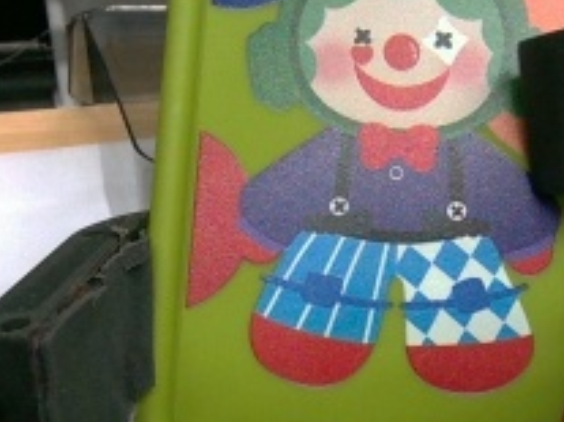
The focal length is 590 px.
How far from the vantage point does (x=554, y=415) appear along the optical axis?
0.301 ft

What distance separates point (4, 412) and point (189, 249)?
0.045m

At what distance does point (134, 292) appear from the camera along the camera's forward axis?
9.3 centimetres

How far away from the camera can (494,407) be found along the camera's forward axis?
0.094 m

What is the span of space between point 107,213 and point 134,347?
0.814ft

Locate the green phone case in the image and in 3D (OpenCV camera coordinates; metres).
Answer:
(393,240), at (0.019, 0.005, 0.101)

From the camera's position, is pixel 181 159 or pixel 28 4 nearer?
pixel 181 159

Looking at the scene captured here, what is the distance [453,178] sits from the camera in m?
0.100

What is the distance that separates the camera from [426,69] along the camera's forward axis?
0.350 ft

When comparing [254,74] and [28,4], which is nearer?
[254,74]

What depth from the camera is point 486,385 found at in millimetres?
94

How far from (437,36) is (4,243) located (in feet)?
0.854

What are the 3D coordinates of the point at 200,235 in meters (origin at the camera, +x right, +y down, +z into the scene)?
(-0.015, 0.005, 0.108)

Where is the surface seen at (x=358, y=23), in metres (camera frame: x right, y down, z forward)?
(0.014, -0.035, 0.109)

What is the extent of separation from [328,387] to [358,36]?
63mm

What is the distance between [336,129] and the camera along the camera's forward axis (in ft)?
0.352

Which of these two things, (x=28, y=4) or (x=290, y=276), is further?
(x=28, y=4)

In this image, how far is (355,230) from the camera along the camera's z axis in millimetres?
103
